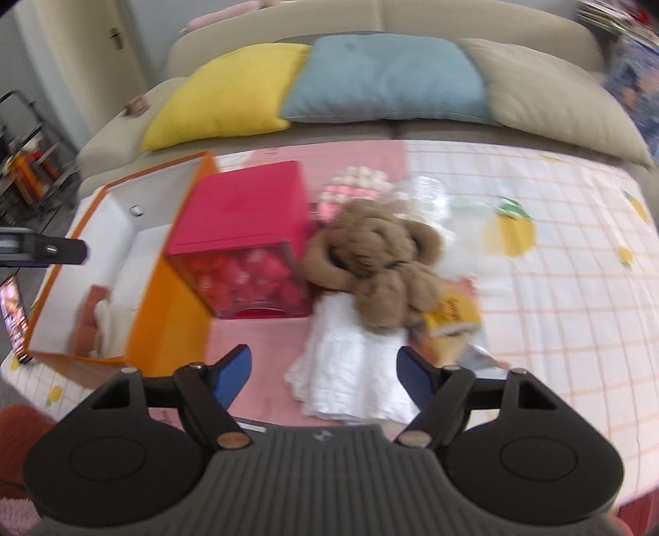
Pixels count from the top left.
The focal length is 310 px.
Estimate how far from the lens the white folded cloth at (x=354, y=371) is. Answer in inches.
9.6
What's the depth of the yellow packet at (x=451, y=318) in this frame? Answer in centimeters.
25.2
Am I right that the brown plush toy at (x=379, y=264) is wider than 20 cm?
nope
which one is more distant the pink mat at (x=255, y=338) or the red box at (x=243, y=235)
pink mat
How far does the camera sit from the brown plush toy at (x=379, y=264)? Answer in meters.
0.258
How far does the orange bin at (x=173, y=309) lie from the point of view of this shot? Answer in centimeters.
26.3
